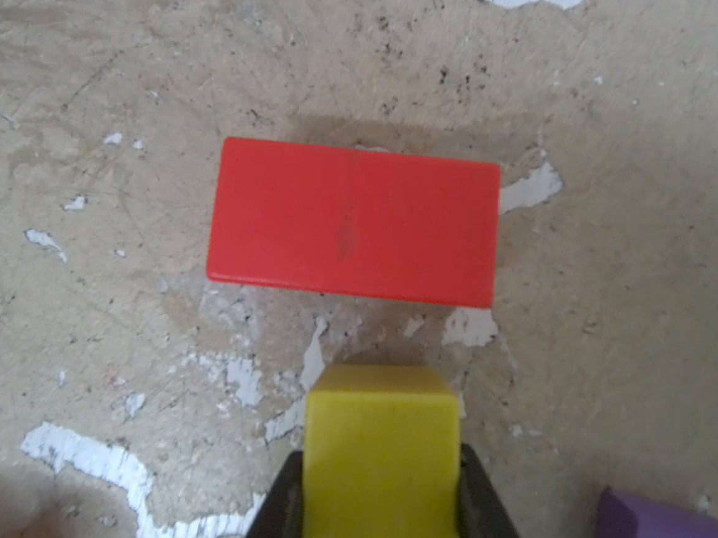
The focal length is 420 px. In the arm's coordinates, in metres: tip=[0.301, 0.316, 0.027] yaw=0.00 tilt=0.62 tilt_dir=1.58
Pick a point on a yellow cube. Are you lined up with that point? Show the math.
Yellow cube: at (380, 427)
Going straight down, the gripper lands at: (367, 476)
Offset right in the picture ≈ 0.002 m
Offset up in the picture ≈ 0.014 m
Picture right, in the arm's axes = (cos(yaw), sin(yaw)) = (cos(0.00), sin(0.00)) = (1.000, 0.000)
Picture up, in the arm's axes = (-sin(yaw), cos(yaw)) = (0.000, 1.000)
Move = offset right · picture right + offset up · picture up = 0.002 · (1.000, 0.000) + 0.014 · (0.000, 1.000) = (0.002, 0.014) m
New position = tip + move = (0.301, 0.316) + (0.002, 0.014) = (0.303, 0.330) m
Length of the move = √(0.002² + 0.014²) = 0.014 m
Lined up (within 0.02 m)? 0.014 < 0.02, so yes
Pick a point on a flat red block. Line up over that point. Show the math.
Flat red block: at (355, 222)
Going straight down, the gripper lands at: (367, 476)
Offset right in the picture ≈ -0.003 m
Offset up in the picture ≈ 0.052 m
Picture right, in the arm's axes = (cos(yaw), sin(yaw)) = (cos(0.00), sin(0.00)) = (1.000, 0.000)
Picture up, in the arm's axes = (-sin(yaw), cos(yaw)) = (0.000, 1.000)
Move = offset right · picture right + offset up · picture up = -0.003 · (1.000, 0.000) + 0.052 · (0.000, 1.000) = (-0.003, 0.052) m
New position = tip + move = (0.301, 0.316) + (-0.003, 0.052) = (0.298, 0.368) m
Length of the move = √((-0.003)² + 0.052²) = 0.052 m
Lined up before moving (within 0.02 m)? 0.052 ≥ 0.02, so no
